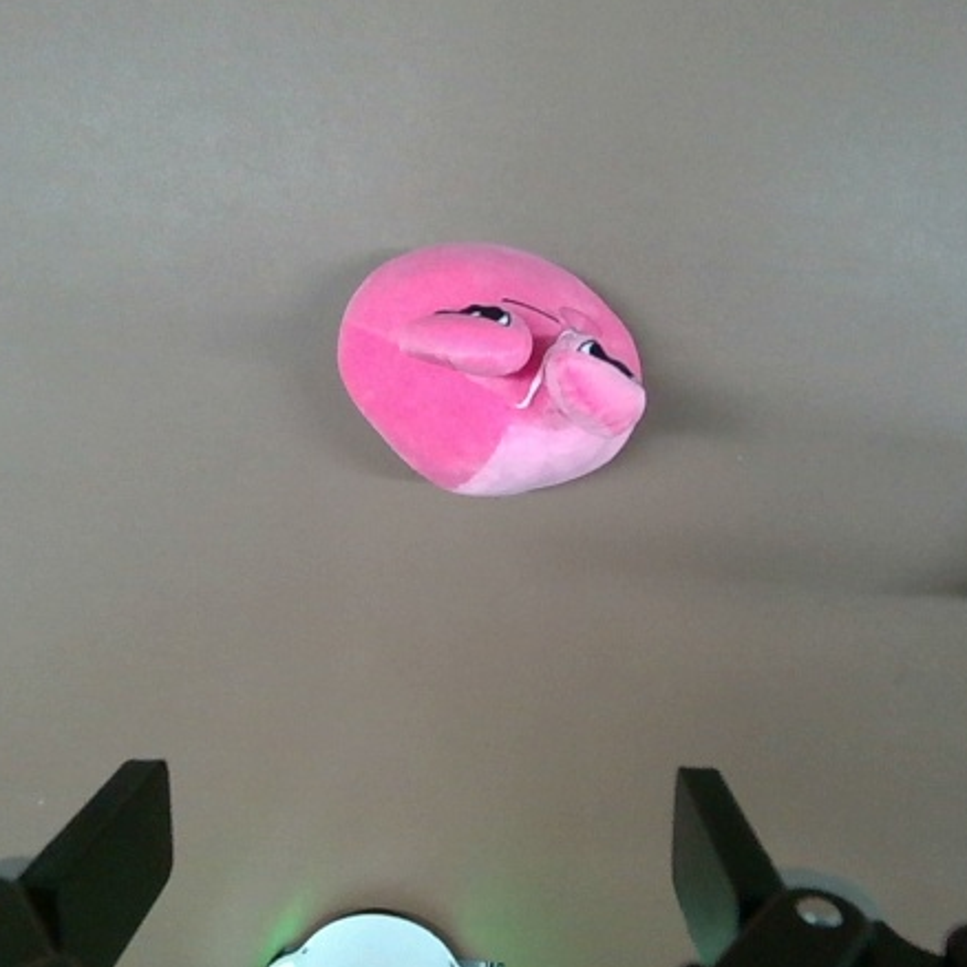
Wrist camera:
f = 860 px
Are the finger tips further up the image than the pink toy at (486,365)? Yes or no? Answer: no
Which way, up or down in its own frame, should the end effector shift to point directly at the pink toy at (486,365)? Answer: up
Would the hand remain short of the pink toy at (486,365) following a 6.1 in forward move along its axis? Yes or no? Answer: yes
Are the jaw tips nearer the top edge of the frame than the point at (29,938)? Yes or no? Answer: yes
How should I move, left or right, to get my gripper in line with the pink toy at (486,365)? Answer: right
